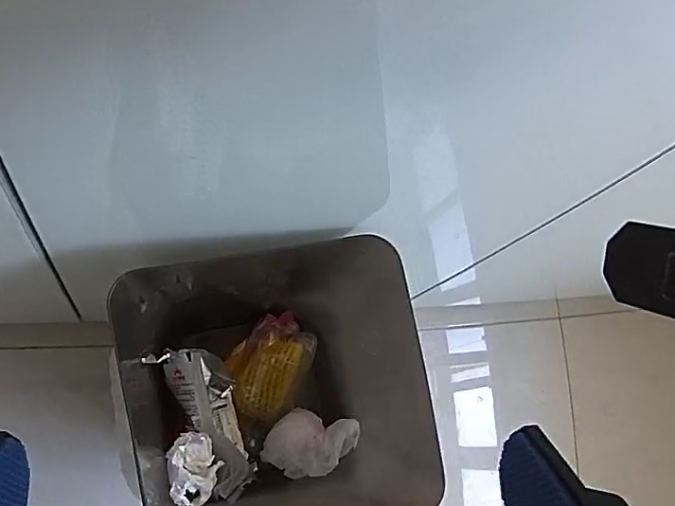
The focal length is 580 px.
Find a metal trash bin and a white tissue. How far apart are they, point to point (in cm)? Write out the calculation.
Metal trash bin: at (343, 287), depth ~ 44.2 cm
White tissue: at (301, 445), depth ~ 48.2 cm
Gap in the image plane ~ 13.9 cm
Depth gap = 48.2 - 44.2 = 4.0 cm
Distance = sqrt(gap in the image plane**2 + depth gap**2) = sqrt(13.9**2 + 4.0**2) = 14.5 cm
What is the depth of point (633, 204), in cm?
37.9
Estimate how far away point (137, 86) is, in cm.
20.8
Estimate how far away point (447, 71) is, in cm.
21.1
